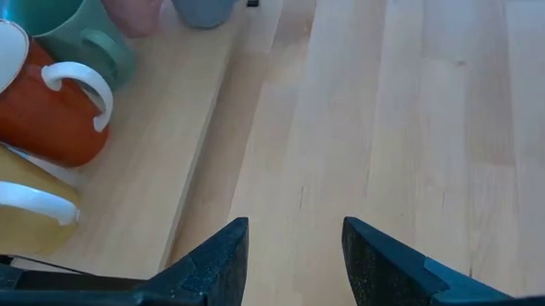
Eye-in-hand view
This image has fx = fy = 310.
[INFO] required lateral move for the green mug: Left.
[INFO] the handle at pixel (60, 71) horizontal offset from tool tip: Left by 18 centimeters.
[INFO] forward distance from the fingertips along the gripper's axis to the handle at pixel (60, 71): 16 centimeters.
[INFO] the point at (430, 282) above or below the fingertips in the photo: Below.
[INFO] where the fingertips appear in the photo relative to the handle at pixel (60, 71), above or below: Below.
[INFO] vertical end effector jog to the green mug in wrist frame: Up by 9 centimeters.
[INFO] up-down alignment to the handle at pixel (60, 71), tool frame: Up by 5 centimeters.
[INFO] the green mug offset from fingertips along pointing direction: 21 centimeters.
